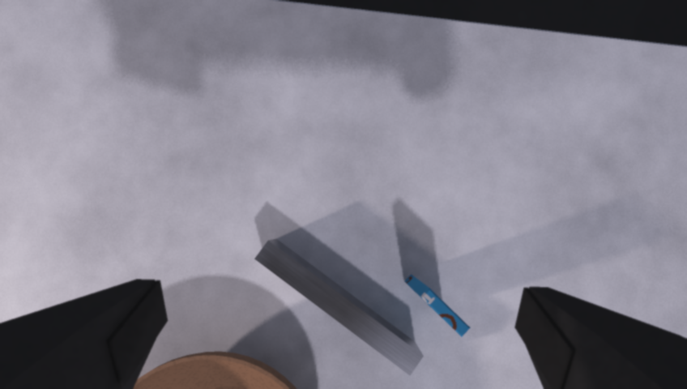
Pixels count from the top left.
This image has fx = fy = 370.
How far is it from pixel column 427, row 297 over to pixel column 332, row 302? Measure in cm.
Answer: Approximately 5.3 centimetres.
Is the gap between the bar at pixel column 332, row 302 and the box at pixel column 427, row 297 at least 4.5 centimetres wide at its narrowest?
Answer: No.
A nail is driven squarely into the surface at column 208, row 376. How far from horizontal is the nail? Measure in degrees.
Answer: Approximately 54°.
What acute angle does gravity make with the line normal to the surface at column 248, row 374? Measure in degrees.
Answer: Approximately 38°.
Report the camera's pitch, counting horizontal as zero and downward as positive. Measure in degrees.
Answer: Approximately 85°.
